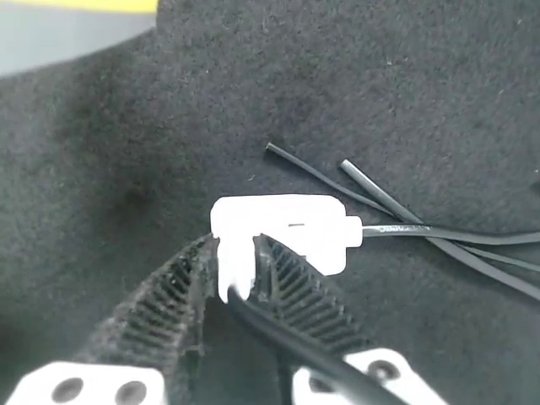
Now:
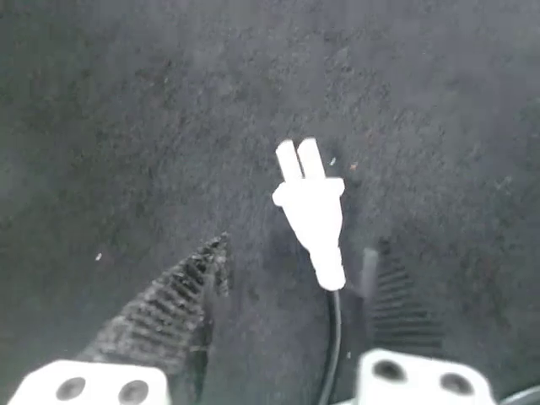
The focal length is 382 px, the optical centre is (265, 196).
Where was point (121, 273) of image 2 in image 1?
out of view
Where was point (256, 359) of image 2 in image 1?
out of view
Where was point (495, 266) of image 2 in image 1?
out of view
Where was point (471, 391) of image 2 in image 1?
on the gripper
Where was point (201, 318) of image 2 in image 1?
on the gripper
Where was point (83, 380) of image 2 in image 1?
on the gripper
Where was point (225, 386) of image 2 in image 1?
out of view
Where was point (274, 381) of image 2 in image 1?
out of view
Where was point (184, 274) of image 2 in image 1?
on the gripper
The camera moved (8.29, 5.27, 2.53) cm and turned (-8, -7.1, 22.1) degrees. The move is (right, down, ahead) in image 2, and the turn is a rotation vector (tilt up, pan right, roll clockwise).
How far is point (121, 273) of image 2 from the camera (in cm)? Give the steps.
In image 1: out of view, so can't triangulate
Estimated depth ≈ 14.8 cm
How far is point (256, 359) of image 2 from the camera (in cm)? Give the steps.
In image 1: out of view, so can't triangulate
Estimated depth ≈ 15.1 cm
